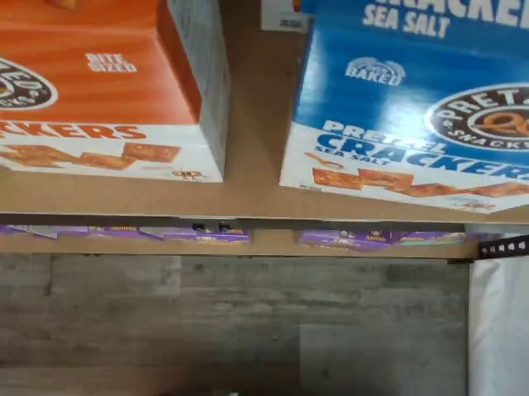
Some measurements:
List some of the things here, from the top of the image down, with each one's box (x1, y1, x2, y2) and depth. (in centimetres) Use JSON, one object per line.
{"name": "orange cracker box", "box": [0, 0, 230, 182], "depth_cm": 16.4}
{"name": "blue pretzel cracker box", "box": [281, 0, 529, 214], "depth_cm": 15.8}
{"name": "purple snack box", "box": [88, 226, 149, 238], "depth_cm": 80.6}
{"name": "purple snack box", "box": [164, 228, 250, 244], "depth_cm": 79.4}
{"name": "purple snack box", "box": [298, 230, 401, 251], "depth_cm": 78.6}
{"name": "purple snack box", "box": [400, 232, 476, 246], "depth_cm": 88.0}

